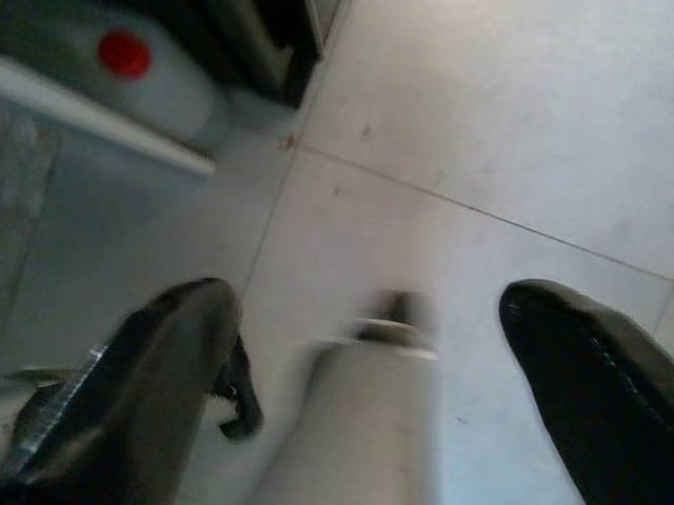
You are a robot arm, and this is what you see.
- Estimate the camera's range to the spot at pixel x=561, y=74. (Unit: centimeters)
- 61.6 cm.
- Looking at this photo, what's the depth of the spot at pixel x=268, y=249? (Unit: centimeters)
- The camera is 63.7 cm from the spot at pixel x=268, y=249.
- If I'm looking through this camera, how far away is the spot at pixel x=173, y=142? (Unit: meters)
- Somewhere near 0.571 m.
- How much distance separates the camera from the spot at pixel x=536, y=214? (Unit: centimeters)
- It's roughly 62.0 cm from the lens.
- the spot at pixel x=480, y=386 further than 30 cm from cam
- yes
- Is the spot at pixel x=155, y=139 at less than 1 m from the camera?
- yes
